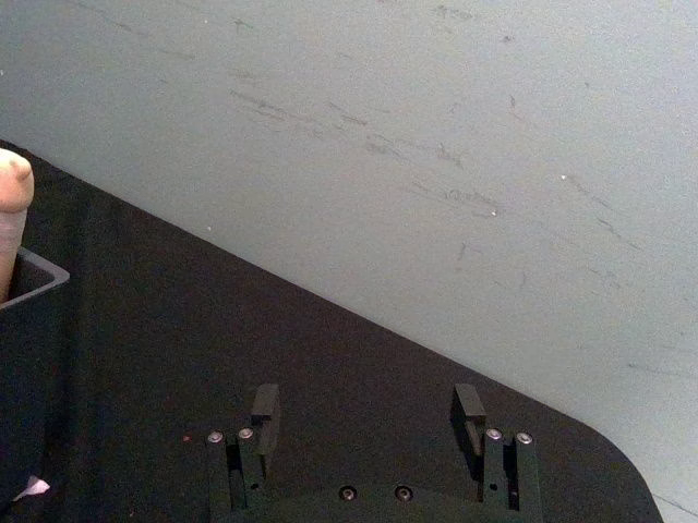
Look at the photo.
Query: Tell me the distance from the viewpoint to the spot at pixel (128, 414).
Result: 10.4 inches.
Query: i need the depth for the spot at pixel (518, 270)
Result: 15.6 inches.
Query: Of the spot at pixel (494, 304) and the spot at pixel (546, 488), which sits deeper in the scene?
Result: The spot at pixel (494, 304).
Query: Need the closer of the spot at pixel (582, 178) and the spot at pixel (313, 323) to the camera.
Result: The spot at pixel (582, 178).
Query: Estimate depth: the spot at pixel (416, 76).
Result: 14.2 inches.
